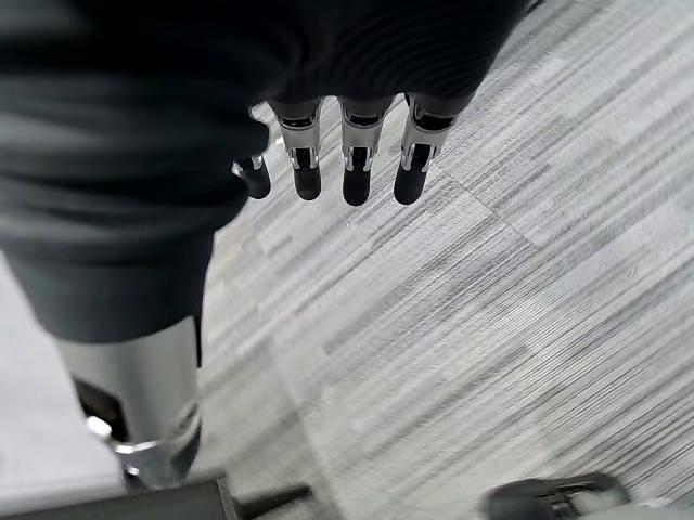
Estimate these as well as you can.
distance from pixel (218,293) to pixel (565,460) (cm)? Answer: 76.5 cm.
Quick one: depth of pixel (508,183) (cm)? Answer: 62.8 cm.
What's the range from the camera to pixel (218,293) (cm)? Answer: 87.9 cm.
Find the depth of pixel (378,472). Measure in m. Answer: 0.571 m.
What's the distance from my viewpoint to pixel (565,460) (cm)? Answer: 46.6 cm.
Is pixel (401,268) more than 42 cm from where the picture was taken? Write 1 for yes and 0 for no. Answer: 1
